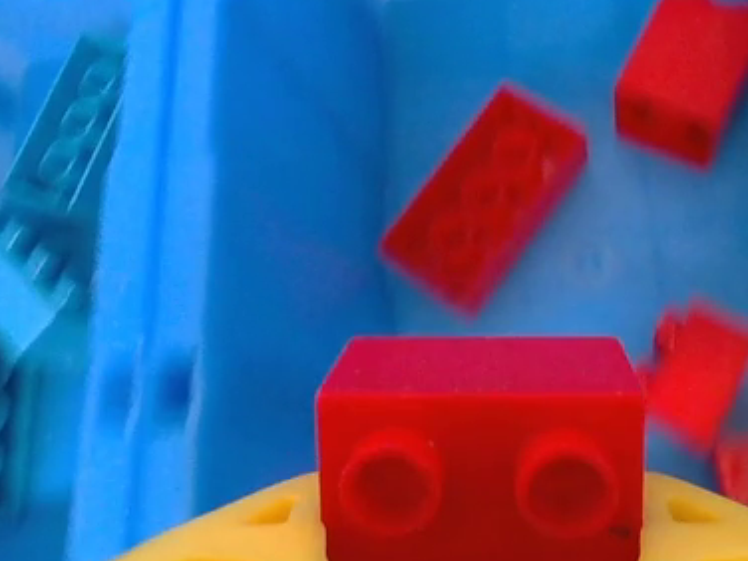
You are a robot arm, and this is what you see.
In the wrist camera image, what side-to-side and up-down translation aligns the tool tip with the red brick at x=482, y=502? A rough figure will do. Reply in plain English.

To face the red brick at x=482, y=502 head-on, the hand should translate 0.00 m left and 0.02 m up.

